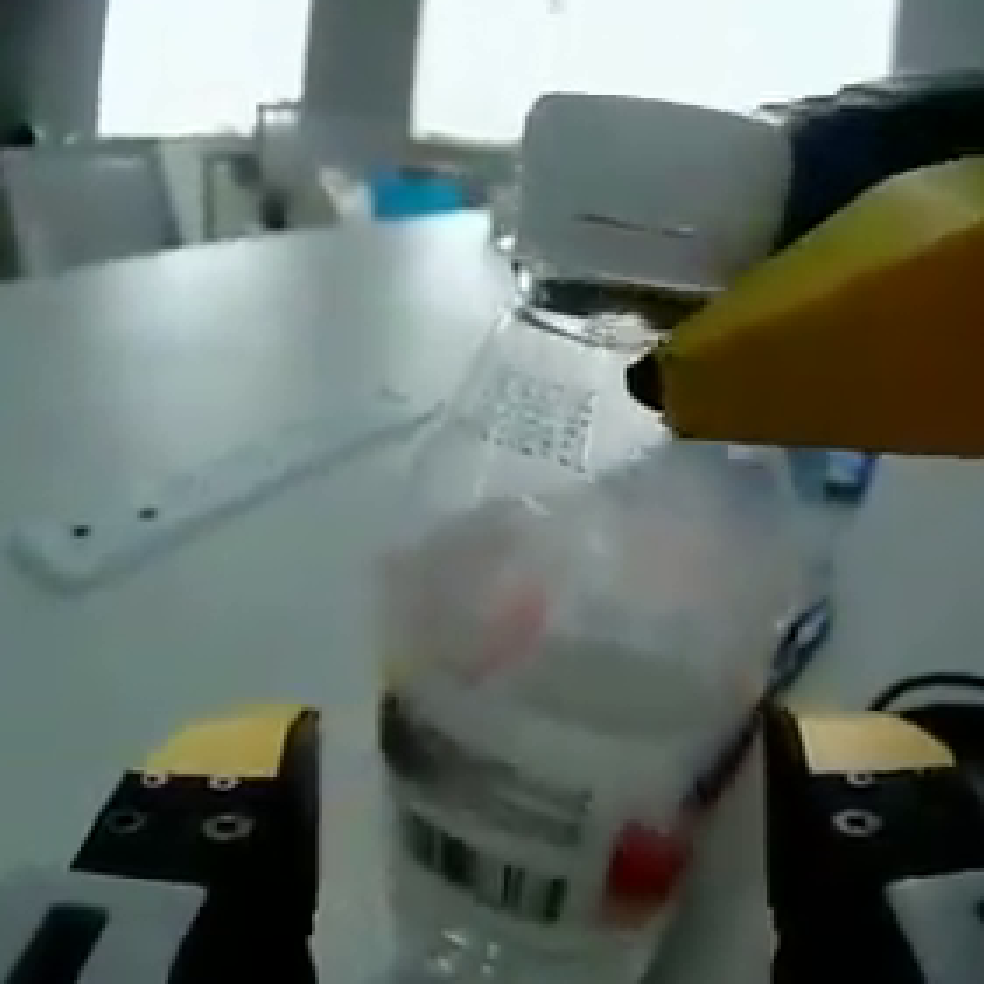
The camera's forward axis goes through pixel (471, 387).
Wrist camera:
Input: Where is the bottle located with respect to the camera? Answer as x, y, z in cm, with axes x right, y down, z forward.
Output: 0.8, 1.9, 7.9
Input: In cm, what is the displacement from the camera's optical center to the white power strip? Use the axes x right, y down, z forward.
Output: -19.1, 6.5, 27.2
